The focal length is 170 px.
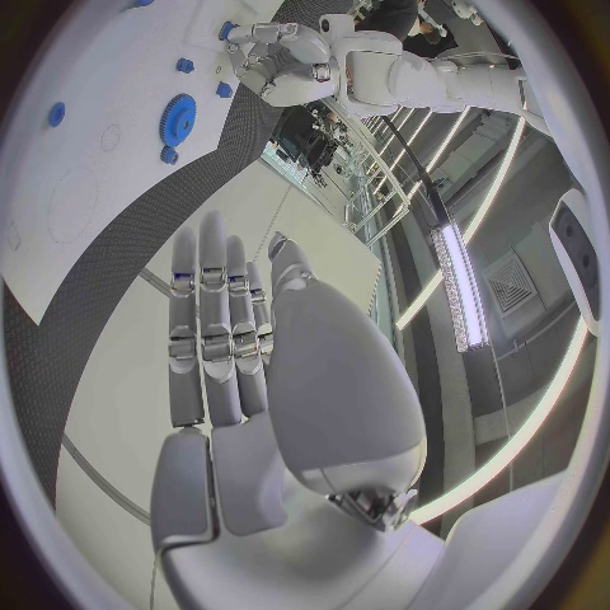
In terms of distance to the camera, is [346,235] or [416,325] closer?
[346,235]

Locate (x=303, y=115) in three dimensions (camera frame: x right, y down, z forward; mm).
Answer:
(39, -1412, 1219)

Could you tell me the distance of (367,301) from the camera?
1281 millimetres

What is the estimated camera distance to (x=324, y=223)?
1.163 m

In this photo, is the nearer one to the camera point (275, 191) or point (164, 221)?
point (164, 221)

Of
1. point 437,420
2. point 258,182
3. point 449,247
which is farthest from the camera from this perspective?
point 437,420

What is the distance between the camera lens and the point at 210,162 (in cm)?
27.2

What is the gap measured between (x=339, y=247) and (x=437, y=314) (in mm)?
1722

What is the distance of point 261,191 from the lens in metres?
1.055

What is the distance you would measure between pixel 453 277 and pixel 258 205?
1.104m

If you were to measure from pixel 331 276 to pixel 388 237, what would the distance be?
244.7 cm

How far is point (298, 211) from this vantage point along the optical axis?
1.116 metres

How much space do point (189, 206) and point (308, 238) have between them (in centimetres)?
91.3

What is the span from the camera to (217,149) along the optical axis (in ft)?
0.878

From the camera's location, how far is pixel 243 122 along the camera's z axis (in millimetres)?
286

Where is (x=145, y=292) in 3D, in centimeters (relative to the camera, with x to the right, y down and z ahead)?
(-91.4, -5.7, 77.9)

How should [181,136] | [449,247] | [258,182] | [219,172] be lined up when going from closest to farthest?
[181,136]
[219,172]
[449,247]
[258,182]

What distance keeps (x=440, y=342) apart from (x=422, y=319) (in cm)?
39.6

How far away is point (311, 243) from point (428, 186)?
77.2 cm

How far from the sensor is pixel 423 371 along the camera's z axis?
5.880ft

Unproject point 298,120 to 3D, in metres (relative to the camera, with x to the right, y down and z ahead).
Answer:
(-0.008, -1.396, 1.259)

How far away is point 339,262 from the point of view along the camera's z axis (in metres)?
1.204

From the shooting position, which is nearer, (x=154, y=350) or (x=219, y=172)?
(x=219, y=172)
